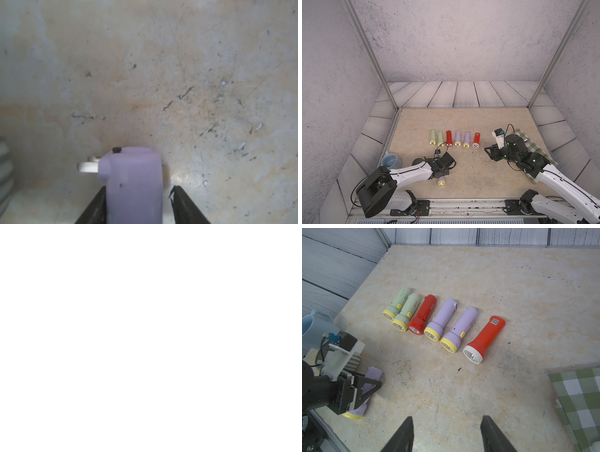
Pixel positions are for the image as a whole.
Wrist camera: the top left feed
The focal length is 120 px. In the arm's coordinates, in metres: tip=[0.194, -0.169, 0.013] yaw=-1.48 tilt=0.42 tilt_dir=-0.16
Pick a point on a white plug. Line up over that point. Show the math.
White plug: pixel (88, 167)
Going straight down, the gripper lands at: (138, 189)
Error right in the picture ≈ -0.038 m
Error up in the picture ≈ 0.015 m
Picture right, in the arm's axes = (cos(yaw), sin(yaw)) = (cos(-1.48), sin(-1.48)) = (0.091, -0.996)
Picture up, in the arm's axes = (-sin(yaw), cos(yaw)) = (0.996, 0.091)
Move = error right × picture right + error up × picture up = -0.038 × (0.091, -0.996) + 0.015 × (0.996, 0.091) = (0.011, 0.039) m
Target = tip + move = (0.194, -0.169) + (0.011, 0.039) = (0.205, -0.130) m
Distance to move = √(0.011² + 0.039²) = 0.041 m
Lined up before the move (within 0.02 m)? 0.041 ≥ 0.02, so no
